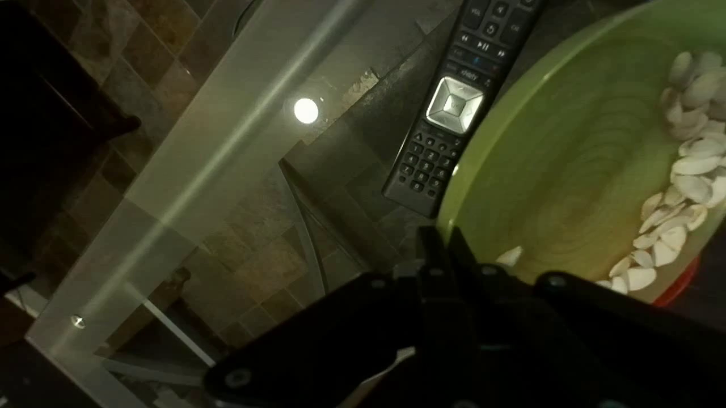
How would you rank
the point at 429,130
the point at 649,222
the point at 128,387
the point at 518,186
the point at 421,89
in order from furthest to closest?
the point at 421,89 → the point at 128,387 → the point at 429,130 → the point at 649,222 → the point at 518,186

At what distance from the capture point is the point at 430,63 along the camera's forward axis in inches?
40.52

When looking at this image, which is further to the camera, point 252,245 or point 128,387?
point 252,245

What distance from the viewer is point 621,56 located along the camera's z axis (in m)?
0.165

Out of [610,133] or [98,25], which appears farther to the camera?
[98,25]

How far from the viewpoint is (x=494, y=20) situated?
0.270 metres

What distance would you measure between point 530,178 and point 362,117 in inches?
38.80

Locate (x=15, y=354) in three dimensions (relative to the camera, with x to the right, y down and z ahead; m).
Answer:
(-1.165, 0.492, 1.384)

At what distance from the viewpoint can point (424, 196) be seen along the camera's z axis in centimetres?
33.8

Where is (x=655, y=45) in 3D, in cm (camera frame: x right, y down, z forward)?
(11.4, -6.4, 16.4)

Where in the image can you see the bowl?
(680, 281)

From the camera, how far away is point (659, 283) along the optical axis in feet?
0.725

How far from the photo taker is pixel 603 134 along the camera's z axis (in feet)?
0.613

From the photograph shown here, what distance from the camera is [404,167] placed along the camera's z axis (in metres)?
0.331

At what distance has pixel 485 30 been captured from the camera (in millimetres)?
273

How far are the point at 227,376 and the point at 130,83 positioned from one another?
5.160 ft

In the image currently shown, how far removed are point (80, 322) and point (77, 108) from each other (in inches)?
40.06

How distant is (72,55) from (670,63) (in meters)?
1.744
